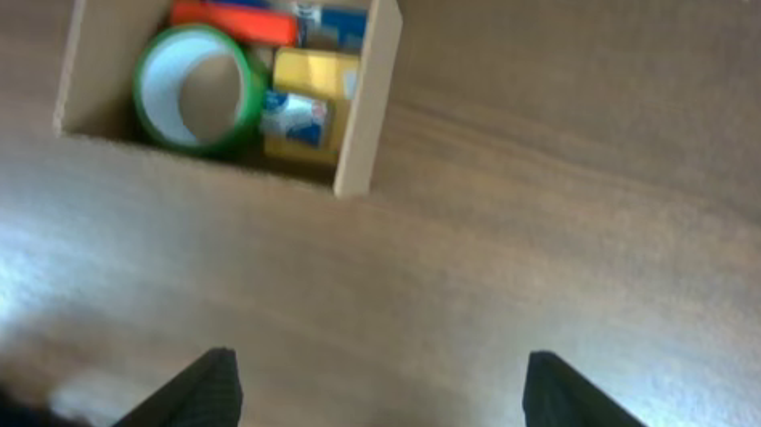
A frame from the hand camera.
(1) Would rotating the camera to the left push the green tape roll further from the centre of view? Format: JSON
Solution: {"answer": "no"}
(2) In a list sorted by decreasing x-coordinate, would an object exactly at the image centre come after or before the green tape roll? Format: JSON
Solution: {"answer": "before"}
